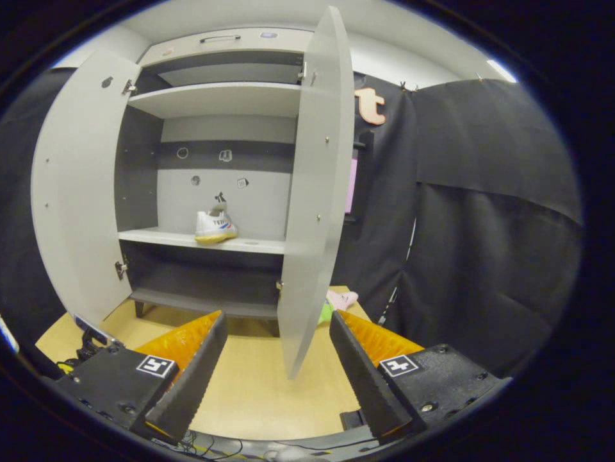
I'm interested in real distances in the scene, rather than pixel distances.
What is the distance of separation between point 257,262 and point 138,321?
527mm

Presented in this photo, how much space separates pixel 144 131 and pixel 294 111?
50.0cm

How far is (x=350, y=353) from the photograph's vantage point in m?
0.098

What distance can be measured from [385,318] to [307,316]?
4.327 feet

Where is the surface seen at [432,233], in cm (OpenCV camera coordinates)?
(66.8, 1.3, 94.4)

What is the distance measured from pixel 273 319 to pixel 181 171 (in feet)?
2.124

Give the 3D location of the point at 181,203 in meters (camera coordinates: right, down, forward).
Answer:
(-0.462, -0.119, 0.656)

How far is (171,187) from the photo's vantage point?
2.058 feet

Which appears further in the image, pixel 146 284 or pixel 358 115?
pixel 358 115

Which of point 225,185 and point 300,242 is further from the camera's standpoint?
point 225,185

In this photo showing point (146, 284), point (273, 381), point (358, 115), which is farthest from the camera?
point (358, 115)

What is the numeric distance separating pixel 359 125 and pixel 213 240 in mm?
948

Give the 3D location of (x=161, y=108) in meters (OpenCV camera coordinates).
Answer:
(-0.426, -0.445, 0.404)

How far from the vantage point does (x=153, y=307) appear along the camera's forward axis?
52.5cm

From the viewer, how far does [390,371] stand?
0.064 metres

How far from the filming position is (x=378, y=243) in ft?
3.621

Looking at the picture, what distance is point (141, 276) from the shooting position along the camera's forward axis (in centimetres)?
49.6

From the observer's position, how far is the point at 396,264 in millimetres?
1157

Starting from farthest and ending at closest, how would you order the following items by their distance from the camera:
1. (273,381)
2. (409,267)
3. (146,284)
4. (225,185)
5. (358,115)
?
(409,267)
(358,115)
(225,185)
(146,284)
(273,381)

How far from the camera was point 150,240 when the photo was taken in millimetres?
408

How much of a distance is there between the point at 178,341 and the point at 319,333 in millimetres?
610

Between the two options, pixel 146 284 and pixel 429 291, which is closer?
pixel 146 284

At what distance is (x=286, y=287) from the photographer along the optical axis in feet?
1.401
